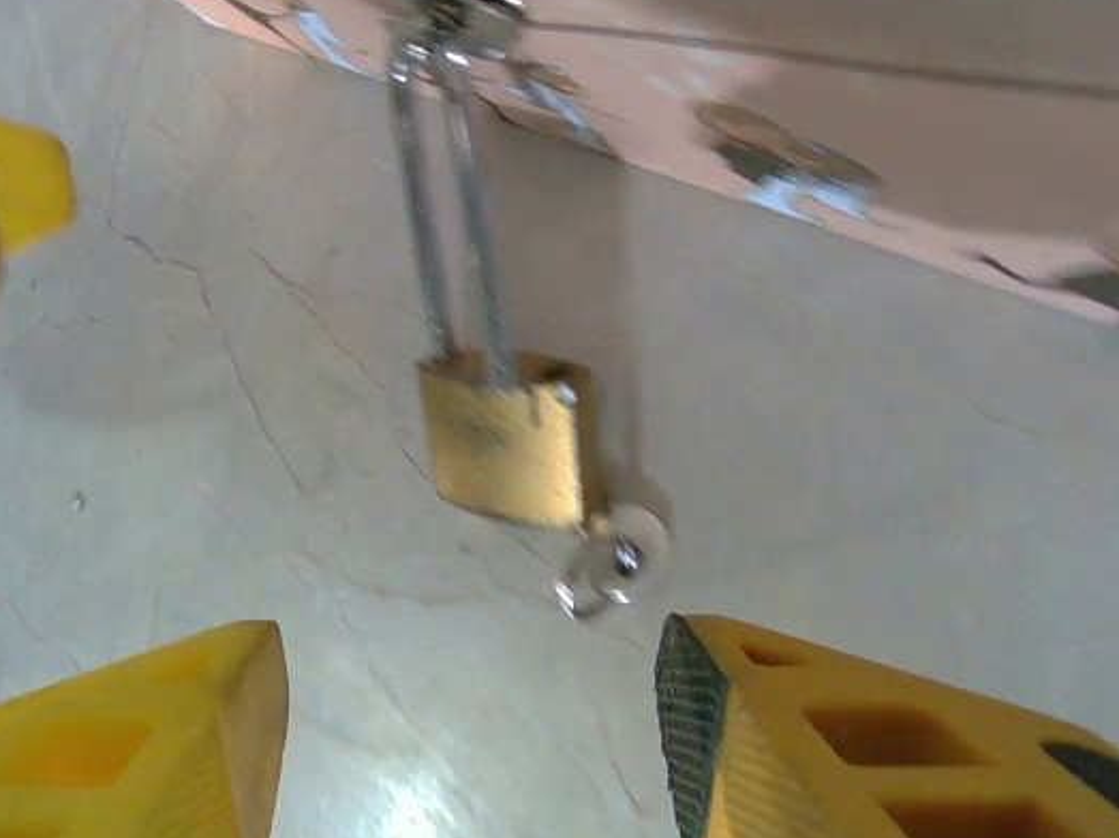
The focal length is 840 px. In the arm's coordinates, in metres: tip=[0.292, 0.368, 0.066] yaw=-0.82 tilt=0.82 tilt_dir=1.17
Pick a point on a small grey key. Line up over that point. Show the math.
Small grey key: pixel (610, 561)
Spot straight below the gripper: (599, 637)
Error right in the image ≈ 0.003 m
Error up in the image ≈ 0.012 m
Image right, in the arm's axes = (cos(yaw), sin(yaw)) = (cos(-0.82), sin(-0.82)) = (0.682, -0.731)
Image up, in the arm's axes = (-sin(yaw), cos(yaw)) = (0.731, 0.682)
Move = error right × image right + error up × image up = 0.003 × (0.682, -0.731) + 0.012 × (0.731, 0.682) = (0.011, 0.006) m
New position = tip + move = (0.292, 0.368) + (0.011, 0.006) = (0.303, 0.374) m
Length of the move = √(0.011² + 0.006²) = 0.013 m
Lined up before moving (within 0.02 m)? 0.013 < 0.02, so yes
